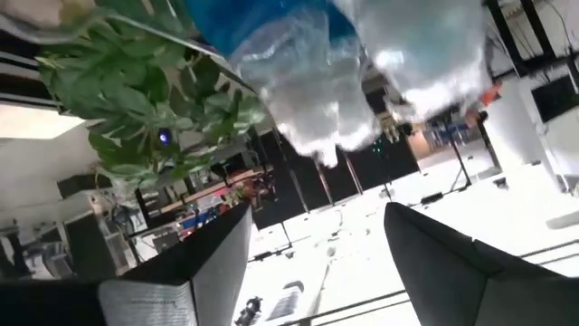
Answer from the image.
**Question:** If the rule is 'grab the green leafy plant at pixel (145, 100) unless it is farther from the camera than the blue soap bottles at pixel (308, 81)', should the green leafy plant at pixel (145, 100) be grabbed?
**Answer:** no

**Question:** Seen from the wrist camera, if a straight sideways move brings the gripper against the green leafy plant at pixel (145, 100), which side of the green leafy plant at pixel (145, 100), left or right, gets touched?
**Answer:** right

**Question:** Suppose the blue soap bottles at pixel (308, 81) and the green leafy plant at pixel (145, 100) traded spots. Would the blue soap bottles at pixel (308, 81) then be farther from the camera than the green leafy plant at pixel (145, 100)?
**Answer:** yes

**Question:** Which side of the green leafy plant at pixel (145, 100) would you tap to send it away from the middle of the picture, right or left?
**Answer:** right

